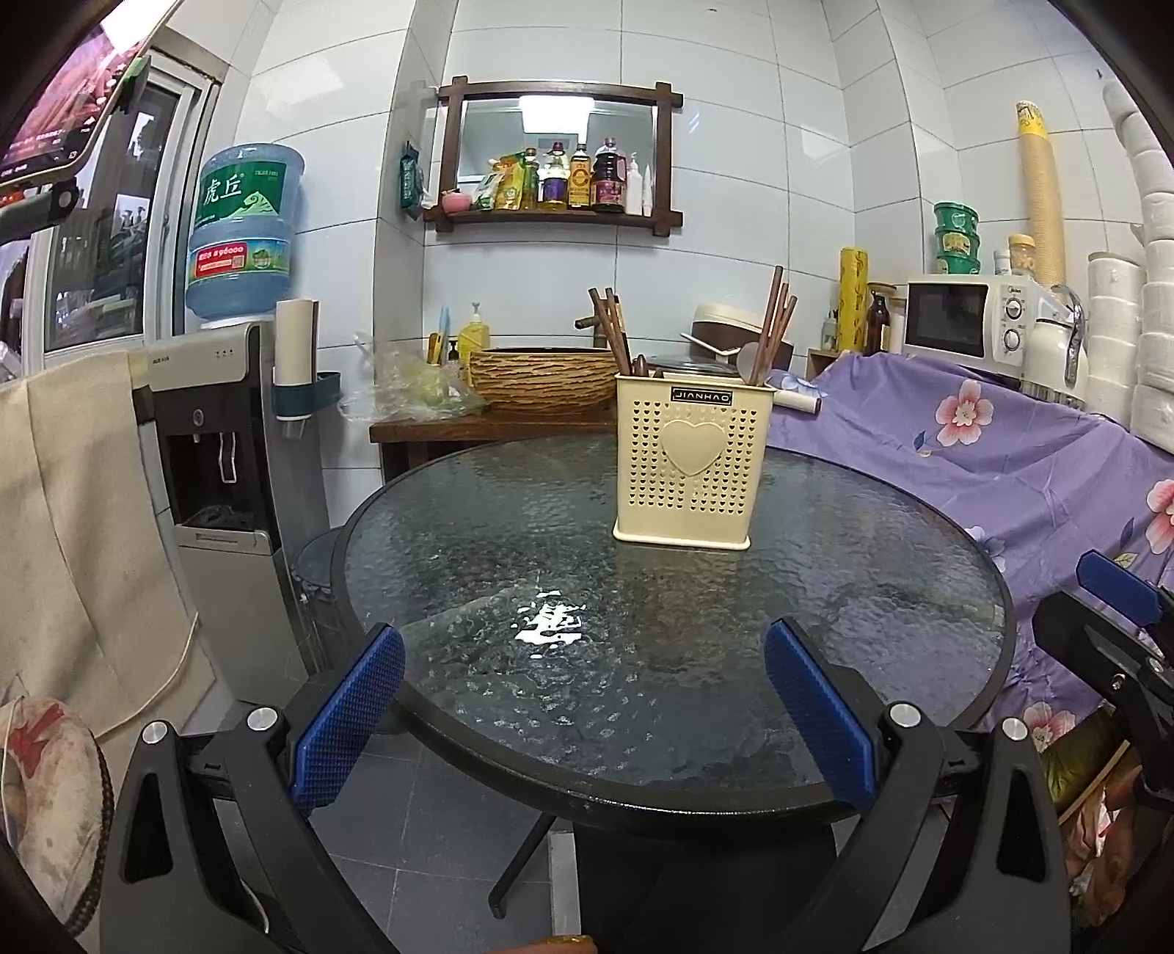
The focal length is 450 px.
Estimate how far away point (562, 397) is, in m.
0.97
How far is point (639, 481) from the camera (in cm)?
40.9
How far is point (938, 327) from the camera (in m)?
0.85
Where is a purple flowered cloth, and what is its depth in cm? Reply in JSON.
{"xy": [947, 439], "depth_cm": 74.0}
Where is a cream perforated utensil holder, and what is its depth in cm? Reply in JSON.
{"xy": [690, 432], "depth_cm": 38.1}
